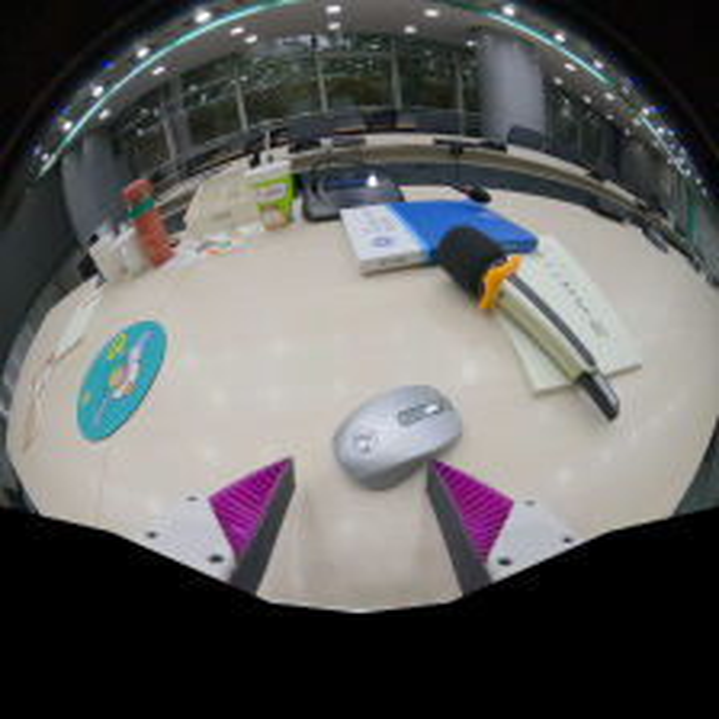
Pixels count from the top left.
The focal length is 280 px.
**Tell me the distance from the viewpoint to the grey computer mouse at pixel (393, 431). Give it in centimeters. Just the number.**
18.7

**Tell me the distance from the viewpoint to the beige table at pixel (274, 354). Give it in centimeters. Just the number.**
28.6

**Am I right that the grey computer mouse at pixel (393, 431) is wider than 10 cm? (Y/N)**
N.

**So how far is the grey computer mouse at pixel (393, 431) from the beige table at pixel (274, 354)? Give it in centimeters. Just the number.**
15.9

